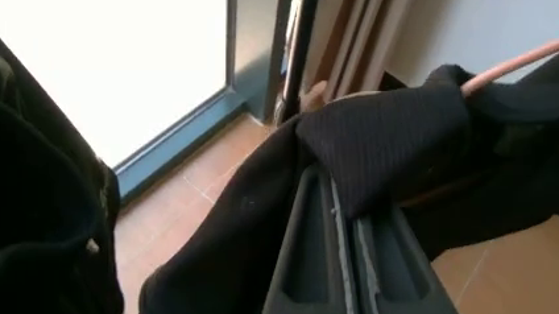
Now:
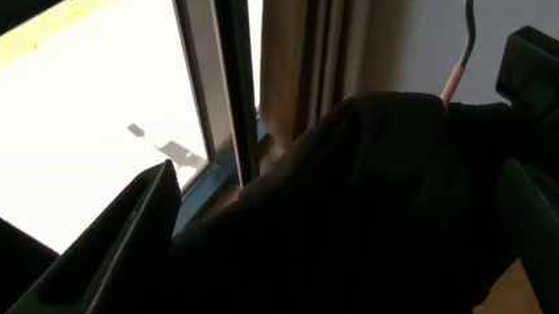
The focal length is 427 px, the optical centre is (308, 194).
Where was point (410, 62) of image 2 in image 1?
[454, 24]
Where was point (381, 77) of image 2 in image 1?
[420, 34]
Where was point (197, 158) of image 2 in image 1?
[213, 80]
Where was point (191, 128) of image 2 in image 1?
[215, 45]
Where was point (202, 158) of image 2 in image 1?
[218, 81]
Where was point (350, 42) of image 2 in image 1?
out of view
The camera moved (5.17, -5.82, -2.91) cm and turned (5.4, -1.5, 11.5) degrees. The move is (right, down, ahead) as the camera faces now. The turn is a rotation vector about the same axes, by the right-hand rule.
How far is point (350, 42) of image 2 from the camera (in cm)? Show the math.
In image 1: out of view, so can't triangulate
Estimated depth ≈ 121.3 cm
